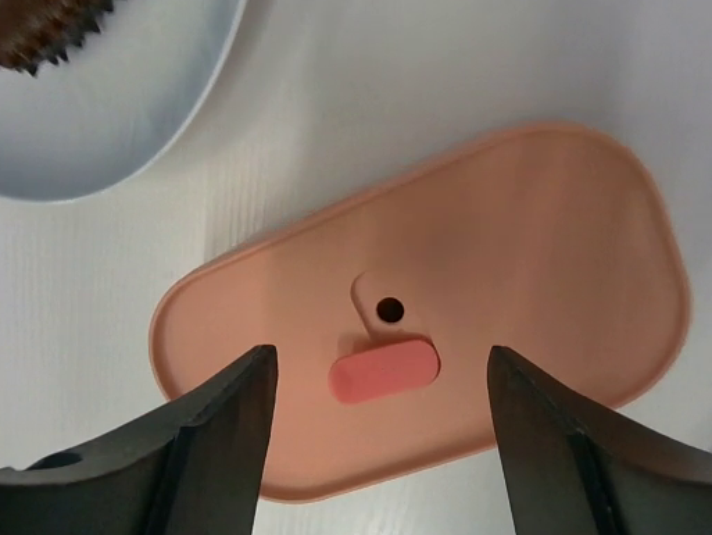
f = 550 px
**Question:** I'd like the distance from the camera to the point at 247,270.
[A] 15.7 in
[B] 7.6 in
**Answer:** B

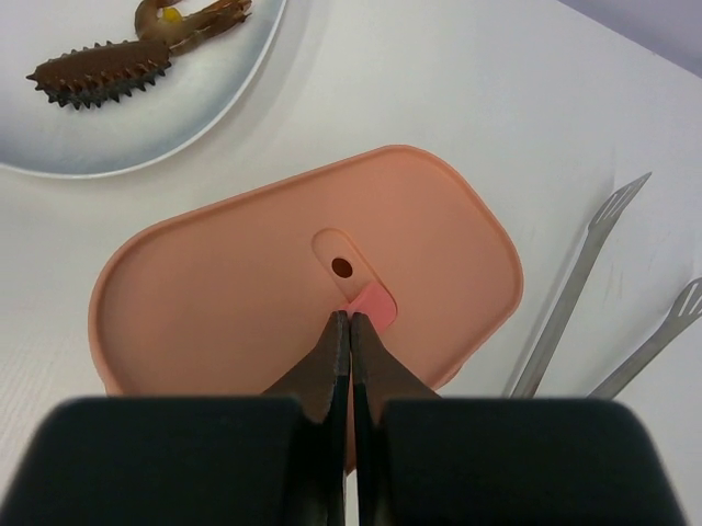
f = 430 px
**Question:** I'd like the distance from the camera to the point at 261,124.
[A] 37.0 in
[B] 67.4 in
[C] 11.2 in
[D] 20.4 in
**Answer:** C

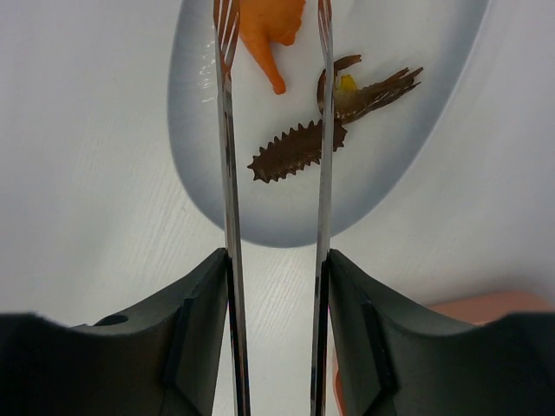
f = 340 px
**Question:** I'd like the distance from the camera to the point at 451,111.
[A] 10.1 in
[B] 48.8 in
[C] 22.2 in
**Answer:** A

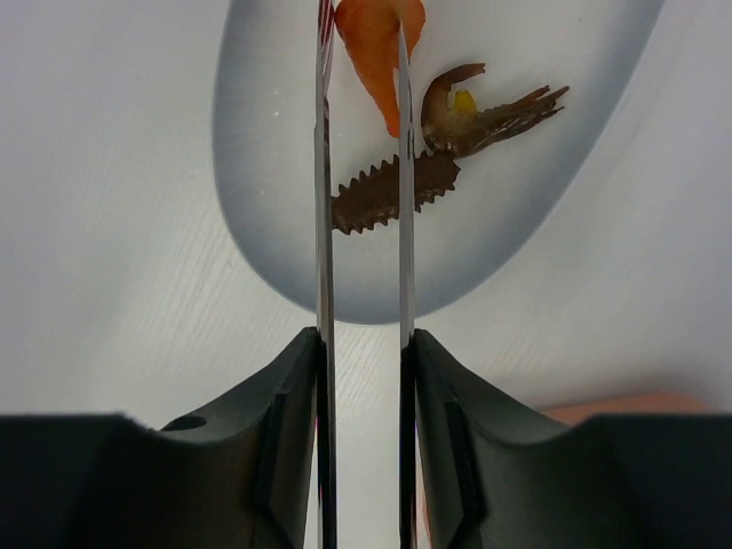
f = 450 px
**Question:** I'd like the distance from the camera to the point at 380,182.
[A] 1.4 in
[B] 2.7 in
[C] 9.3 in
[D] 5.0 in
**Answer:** C

